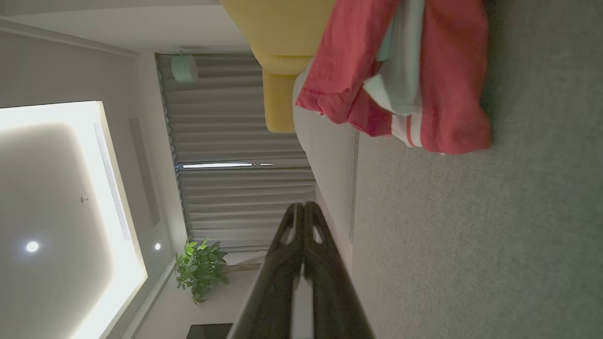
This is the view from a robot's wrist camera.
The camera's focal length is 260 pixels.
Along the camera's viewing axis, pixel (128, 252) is 3.0 m out.
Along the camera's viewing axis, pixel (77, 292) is 2.2 m out.
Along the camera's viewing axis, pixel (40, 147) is 2.0 m out.
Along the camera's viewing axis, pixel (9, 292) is 1.5 m out.
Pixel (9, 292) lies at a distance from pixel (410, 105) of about 2.5 m.
